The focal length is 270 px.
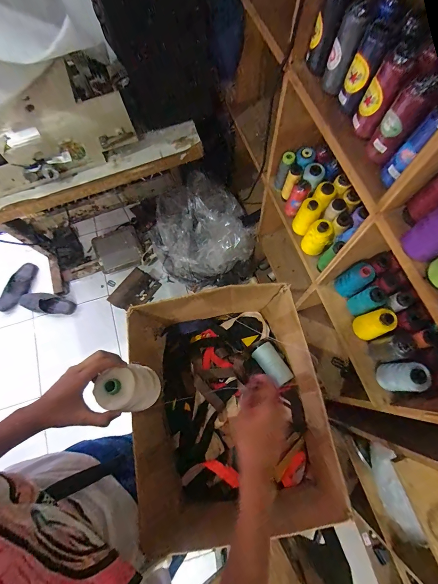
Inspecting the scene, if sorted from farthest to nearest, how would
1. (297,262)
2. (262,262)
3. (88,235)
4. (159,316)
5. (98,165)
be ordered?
(88,235) > (262,262) > (297,262) > (98,165) > (159,316)

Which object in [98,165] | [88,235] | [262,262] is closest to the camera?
[98,165]

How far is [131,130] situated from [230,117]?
438mm

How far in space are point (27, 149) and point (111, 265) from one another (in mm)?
806

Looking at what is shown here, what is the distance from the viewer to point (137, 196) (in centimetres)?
146.7

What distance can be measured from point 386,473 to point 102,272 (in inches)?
57.94

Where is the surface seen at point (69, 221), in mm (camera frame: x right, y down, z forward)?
(-788, -371, 1448)

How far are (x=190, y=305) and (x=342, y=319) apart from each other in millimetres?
399

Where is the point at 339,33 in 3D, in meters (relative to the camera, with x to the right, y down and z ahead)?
(0.180, -0.384, 0.402)

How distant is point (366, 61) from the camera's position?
389mm

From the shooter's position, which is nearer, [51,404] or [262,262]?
[51,404]

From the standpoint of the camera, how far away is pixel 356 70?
40.0 centimetres

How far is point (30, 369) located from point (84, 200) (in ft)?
3.163

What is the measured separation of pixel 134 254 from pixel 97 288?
0.270 meters

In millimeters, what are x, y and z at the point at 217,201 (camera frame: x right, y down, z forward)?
(-7, -386, 1157)

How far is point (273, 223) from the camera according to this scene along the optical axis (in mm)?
1072

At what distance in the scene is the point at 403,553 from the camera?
2.515 feet

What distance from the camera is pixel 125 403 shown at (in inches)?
16.36

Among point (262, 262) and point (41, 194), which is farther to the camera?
point (262, 262)

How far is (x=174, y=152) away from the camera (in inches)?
31.49

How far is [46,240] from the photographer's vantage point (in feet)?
4.899

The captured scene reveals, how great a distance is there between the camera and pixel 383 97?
0.377 meters
